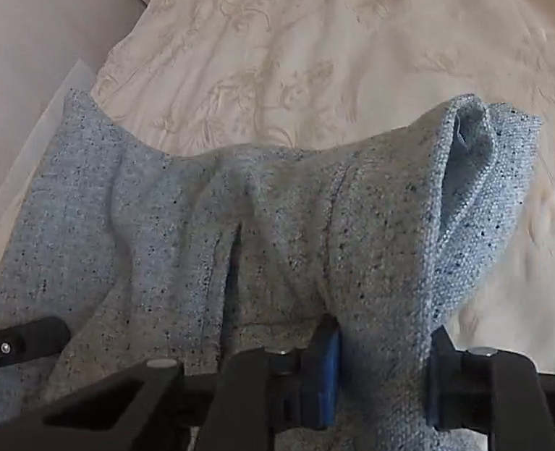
Say the depth of the surface at x=239, y=142. In centimeters, please. Round it.
Answer:
That's 51 cm.
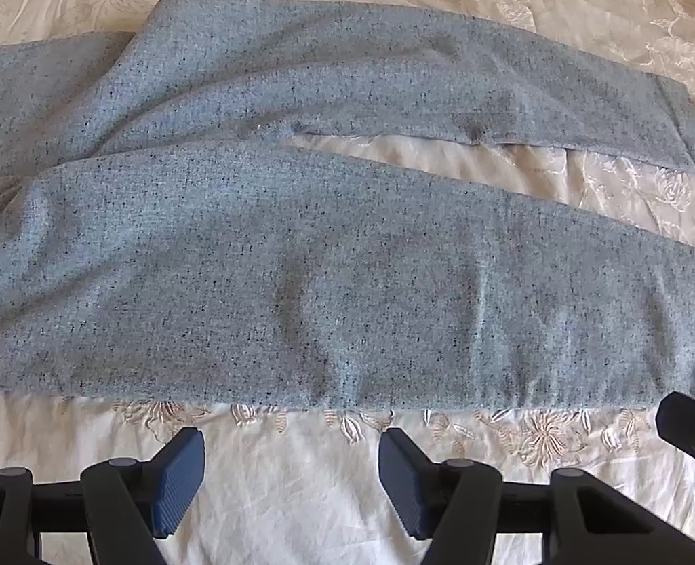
Say the depth of the surface at x=479, y=528. In centimeters, please. Round it.
Answer:
That's 7 cm.
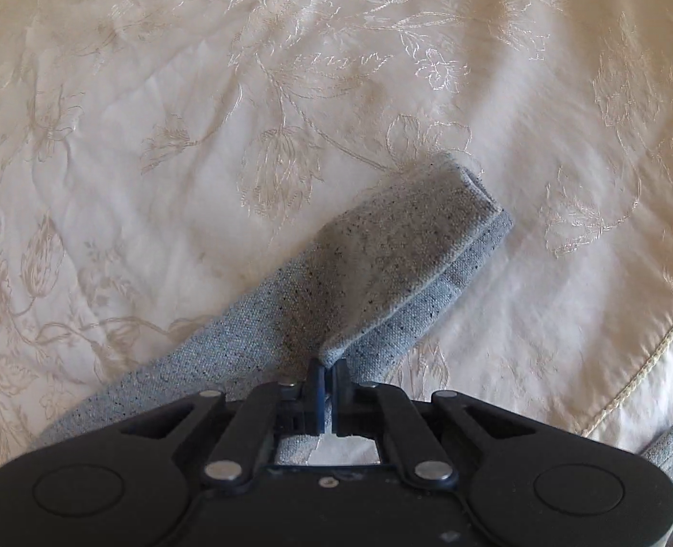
Say the depth of the surface at x=539, y=289. In centimeters, please. Round it.
Answer:
That's 15 cm.
